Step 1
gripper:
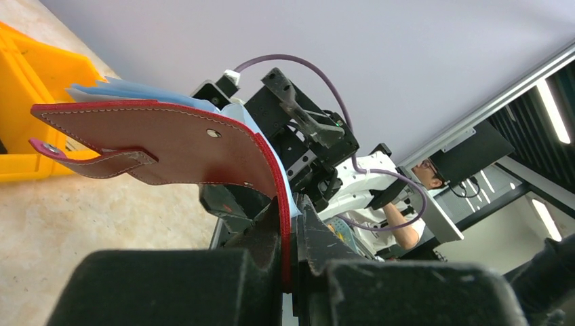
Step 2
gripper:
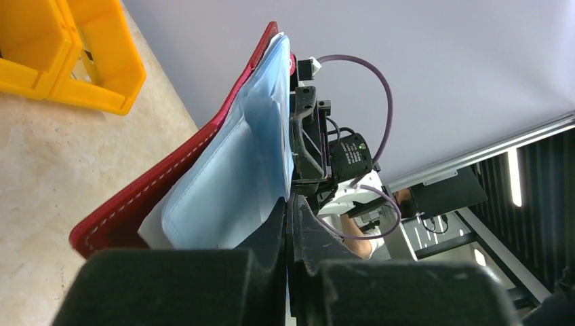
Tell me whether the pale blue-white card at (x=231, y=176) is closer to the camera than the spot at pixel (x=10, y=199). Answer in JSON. {"answer": true}
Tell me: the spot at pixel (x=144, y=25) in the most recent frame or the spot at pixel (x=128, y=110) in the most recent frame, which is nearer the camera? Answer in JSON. {"answer": "spot at pixel (x=128, y=110) in the most recent frame"}
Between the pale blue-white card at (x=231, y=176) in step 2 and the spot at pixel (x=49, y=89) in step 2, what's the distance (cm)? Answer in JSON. {"answer_cm": 30.2}
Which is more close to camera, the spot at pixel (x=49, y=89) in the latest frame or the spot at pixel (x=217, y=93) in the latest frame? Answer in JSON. {"answer": "spot at pixel (x=49, y=89) in the latest frame"}
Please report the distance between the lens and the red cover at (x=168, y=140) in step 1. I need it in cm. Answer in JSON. {"answer_cm": 14.2}
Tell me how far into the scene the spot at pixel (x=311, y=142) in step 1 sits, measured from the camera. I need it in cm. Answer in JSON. {"answer_cm": 29.6}
